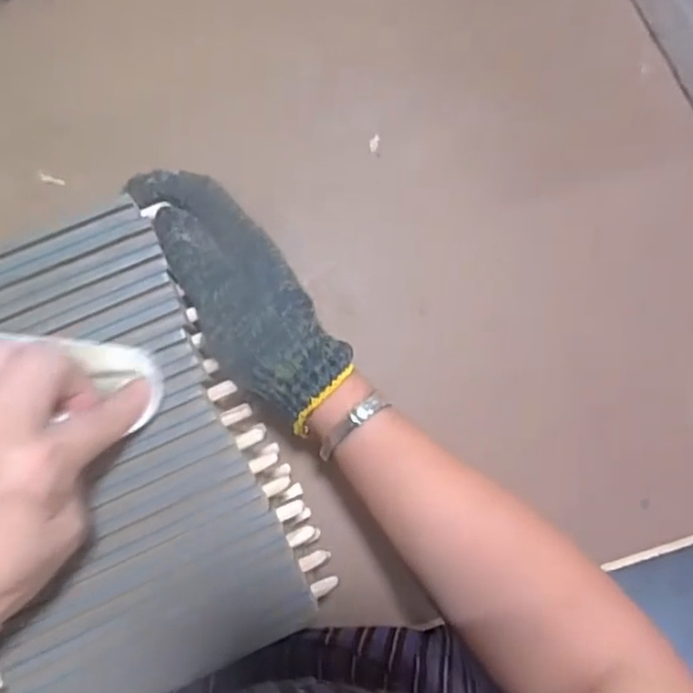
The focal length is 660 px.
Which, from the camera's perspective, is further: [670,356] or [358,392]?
[670,356]

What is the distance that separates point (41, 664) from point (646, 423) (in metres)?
0.421

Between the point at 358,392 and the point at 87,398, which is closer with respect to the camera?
the point at 87,398

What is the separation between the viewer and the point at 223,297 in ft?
1.138

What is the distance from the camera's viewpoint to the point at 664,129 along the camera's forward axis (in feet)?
1.654

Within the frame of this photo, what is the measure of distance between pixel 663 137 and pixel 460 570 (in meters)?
0.373

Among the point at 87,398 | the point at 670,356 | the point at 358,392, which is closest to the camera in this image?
the point at 87,398

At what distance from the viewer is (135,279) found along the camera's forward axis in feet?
1.139

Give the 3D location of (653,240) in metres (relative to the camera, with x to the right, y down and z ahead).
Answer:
(0.232, -0.080, 0.505)

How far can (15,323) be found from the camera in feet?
1.118

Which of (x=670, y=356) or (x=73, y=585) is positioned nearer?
(x=73, y=585)

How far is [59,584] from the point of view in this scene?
1.078 feet

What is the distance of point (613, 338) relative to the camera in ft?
1.666

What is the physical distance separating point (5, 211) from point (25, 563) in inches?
11.08

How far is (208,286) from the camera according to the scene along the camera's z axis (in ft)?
1.141

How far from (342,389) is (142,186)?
159mm

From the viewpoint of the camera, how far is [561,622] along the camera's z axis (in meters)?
0.294

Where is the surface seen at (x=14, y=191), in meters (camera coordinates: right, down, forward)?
(-0.227, -0.105, 0.452)

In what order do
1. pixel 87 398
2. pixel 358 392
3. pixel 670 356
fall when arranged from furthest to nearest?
1. pixel 670 356
2. pixel 358 392
3. pixel 87 398

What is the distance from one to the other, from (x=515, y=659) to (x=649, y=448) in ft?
0.791

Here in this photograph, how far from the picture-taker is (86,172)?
1.515ft

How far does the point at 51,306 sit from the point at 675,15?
463 millimetres

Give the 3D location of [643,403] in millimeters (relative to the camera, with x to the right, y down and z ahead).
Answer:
(221, 43, 493)
